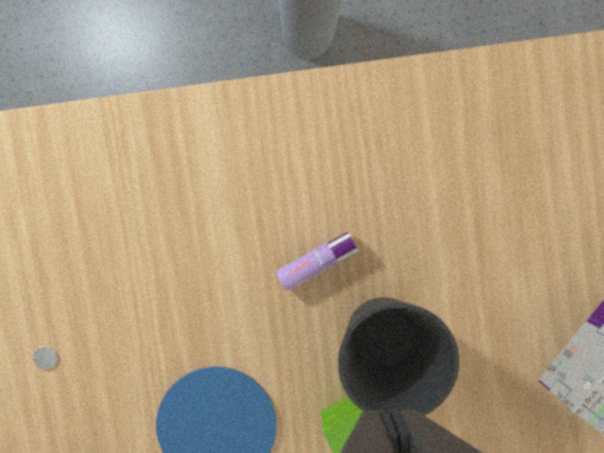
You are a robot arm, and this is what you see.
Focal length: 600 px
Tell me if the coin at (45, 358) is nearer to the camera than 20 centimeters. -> nope
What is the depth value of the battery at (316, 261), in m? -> 0.460 meters
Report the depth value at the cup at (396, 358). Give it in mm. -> 483 millimeters
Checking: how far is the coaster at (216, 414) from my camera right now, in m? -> 0.487 meters
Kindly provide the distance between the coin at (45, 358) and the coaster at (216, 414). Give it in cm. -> 14.5 centimeters
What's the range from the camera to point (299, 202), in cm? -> 47.4 centimeters
